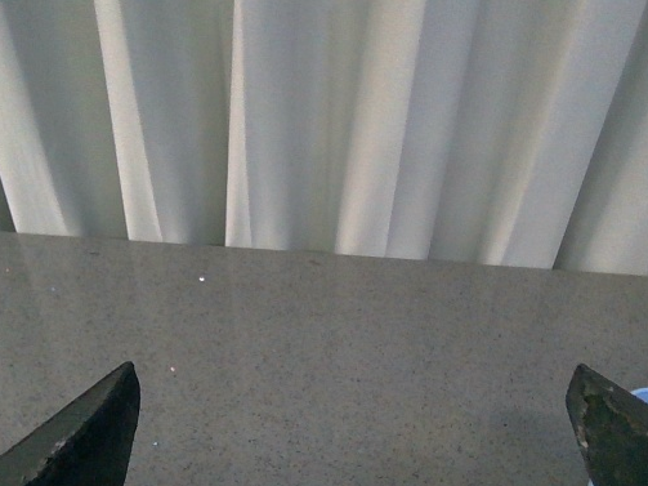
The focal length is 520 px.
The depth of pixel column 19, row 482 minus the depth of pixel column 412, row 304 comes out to -53 cm.
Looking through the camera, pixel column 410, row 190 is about 63 cm away.
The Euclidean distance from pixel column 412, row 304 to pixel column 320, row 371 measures 16 cm.
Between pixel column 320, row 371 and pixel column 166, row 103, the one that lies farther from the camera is pixel column 166, row 103.
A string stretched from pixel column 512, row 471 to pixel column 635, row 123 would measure 41 cm.
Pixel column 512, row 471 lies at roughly 39 cm from the camera.
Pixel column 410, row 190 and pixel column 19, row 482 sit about 59 cm from each other.
